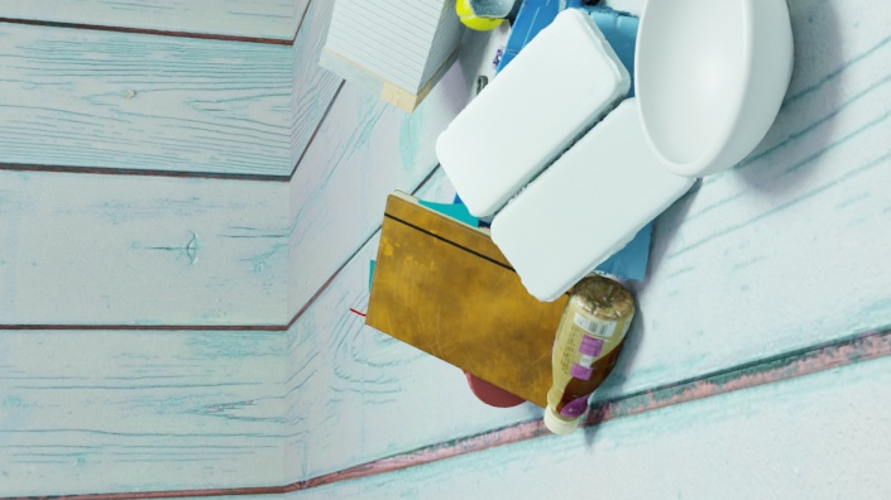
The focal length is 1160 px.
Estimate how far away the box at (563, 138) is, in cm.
99.4
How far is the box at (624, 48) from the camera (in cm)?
103.4
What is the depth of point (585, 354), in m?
1.025
